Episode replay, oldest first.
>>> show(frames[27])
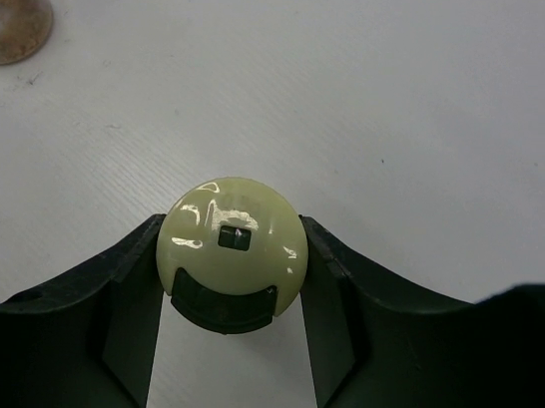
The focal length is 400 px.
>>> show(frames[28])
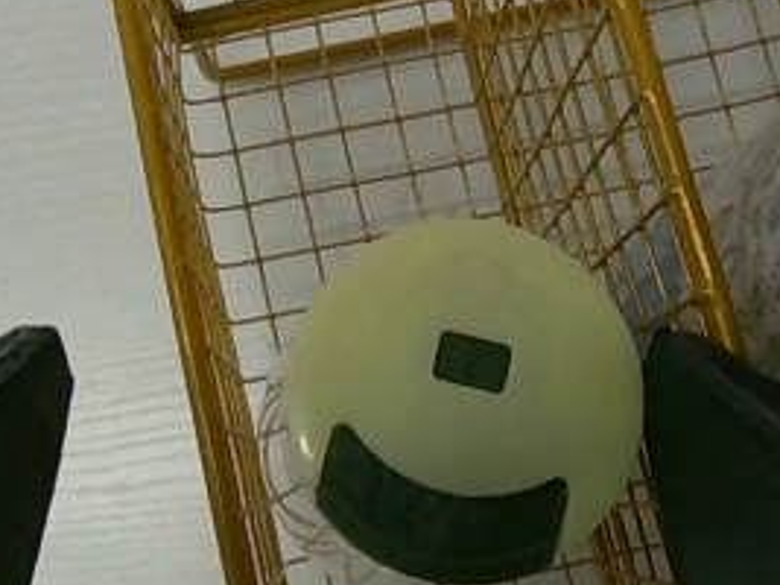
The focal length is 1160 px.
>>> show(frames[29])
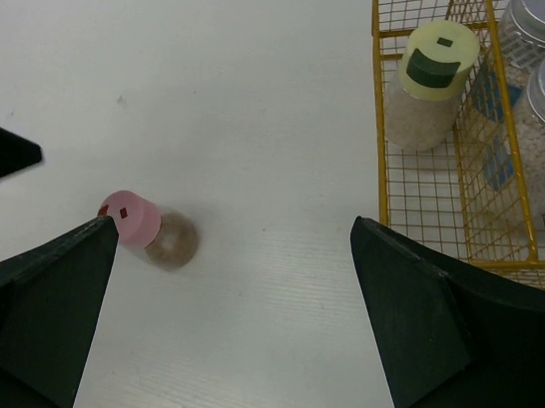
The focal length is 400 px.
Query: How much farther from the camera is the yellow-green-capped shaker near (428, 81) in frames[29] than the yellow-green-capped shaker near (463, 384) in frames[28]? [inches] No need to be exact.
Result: 5 in
